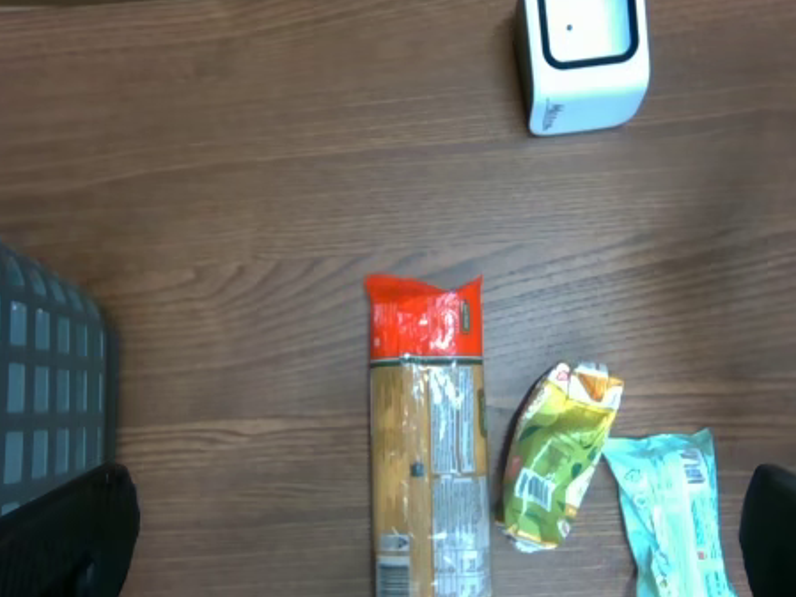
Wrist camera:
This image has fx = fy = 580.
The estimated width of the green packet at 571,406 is 6.0 centimetres.
